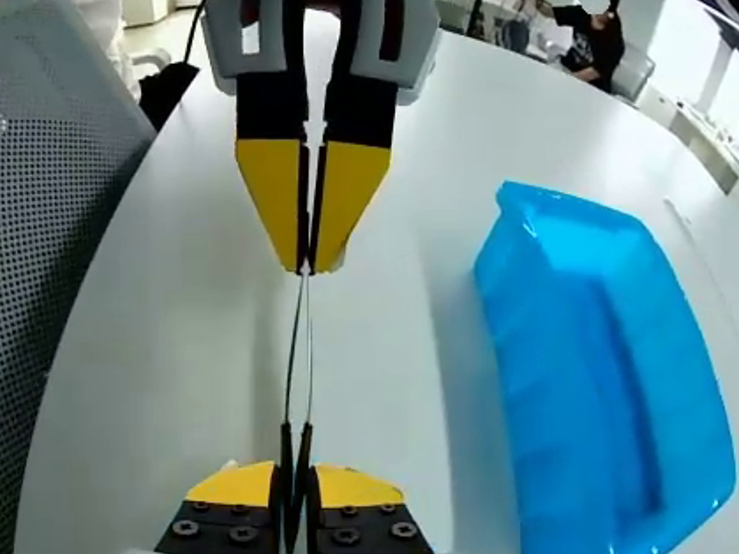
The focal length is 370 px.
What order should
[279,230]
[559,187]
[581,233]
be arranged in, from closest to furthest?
[279,230] → [581,233] → [559,187]

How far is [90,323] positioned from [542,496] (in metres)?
0.202

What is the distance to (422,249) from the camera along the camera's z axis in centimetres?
20.0

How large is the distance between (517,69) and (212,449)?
26.61 inches

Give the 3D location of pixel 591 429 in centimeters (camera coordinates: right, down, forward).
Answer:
(7.4, 4.6, 9.8)

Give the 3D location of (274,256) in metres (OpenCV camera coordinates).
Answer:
(-0.046, -0.010, 0.176)

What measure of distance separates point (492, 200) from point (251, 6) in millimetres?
198

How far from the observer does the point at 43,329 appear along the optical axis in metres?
0.142

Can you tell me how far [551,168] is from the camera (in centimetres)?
30.6

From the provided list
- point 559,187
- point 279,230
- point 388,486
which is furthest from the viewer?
point 559,187

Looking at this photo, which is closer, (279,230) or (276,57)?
(276,57)

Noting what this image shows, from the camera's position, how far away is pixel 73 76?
0.157 m

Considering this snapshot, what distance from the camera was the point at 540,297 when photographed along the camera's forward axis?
13.6cm

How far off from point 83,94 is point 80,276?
123 millimetres

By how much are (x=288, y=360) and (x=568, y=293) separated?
16.5 centimetres

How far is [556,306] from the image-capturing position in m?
0.126

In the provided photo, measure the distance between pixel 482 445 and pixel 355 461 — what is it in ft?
0.177

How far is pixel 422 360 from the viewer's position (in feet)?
0.518

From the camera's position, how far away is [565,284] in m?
0.205

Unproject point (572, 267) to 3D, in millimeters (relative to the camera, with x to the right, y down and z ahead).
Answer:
(126, -7, 206)

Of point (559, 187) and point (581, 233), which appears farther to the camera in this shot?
point (559, 187)

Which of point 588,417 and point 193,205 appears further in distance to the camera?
point 193,205

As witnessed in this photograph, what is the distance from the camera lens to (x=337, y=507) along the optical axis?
0.255 ft
